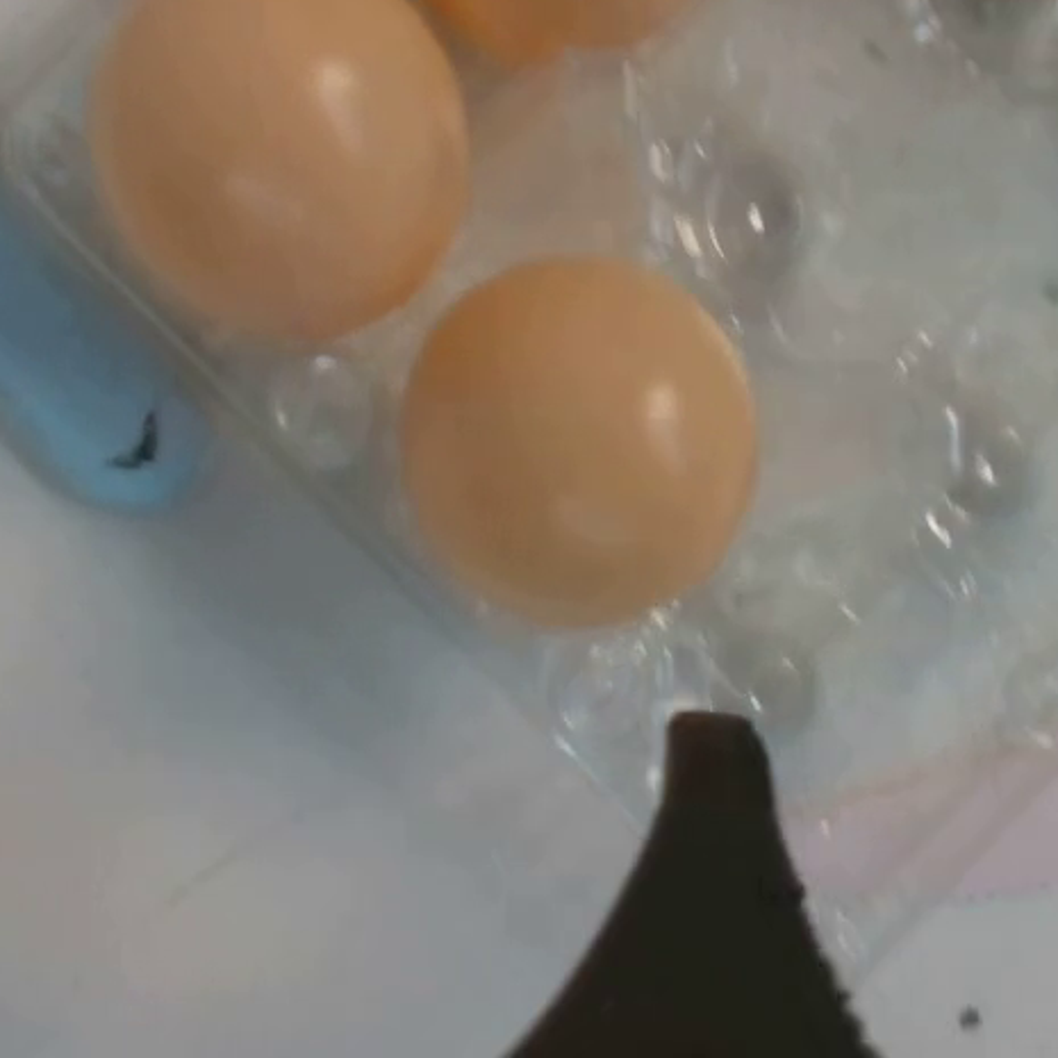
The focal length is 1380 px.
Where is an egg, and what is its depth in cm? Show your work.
Location: (574, 440)
Opposite edges: (577, 258), (577, 626)
Span in pixels = 626 - 258 = 368 px
True span ~ 4.6 cm
Depth = focal length * true span / span in pixels = 1380 * 4.6 / 368 = 17.2 cm
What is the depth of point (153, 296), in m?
0.21
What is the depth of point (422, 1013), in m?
0.22
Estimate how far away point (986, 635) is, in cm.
22.6
